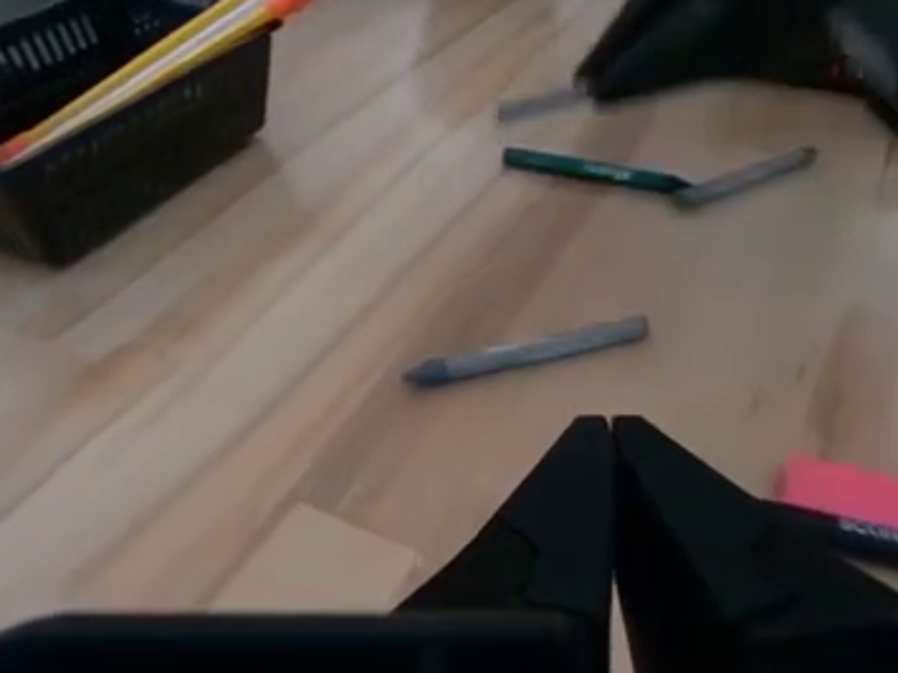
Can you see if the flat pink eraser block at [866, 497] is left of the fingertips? no
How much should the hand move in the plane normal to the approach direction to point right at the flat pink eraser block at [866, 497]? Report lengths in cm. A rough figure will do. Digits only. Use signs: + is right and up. [8, -7]
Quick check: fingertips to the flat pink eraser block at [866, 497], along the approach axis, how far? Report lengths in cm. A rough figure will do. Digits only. 11
